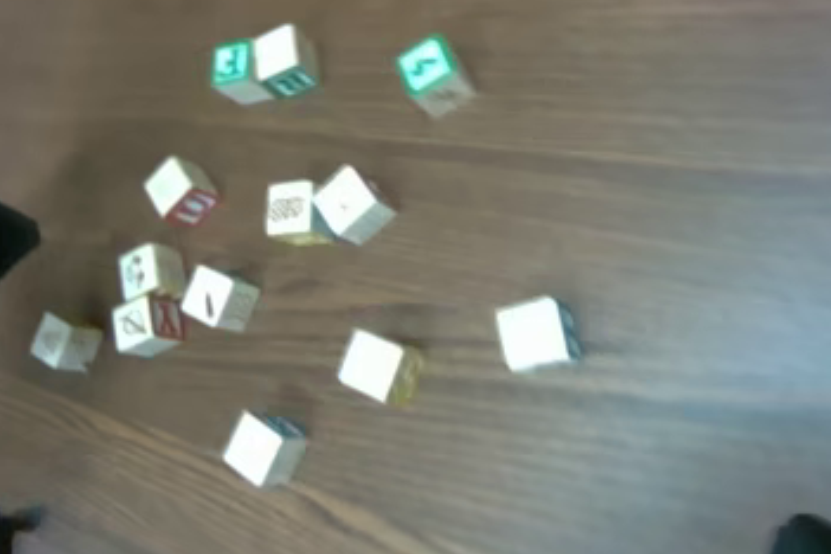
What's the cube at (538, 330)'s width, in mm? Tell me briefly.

Best guess: 36 mm.

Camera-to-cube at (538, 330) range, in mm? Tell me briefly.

I'd say 370 mm.

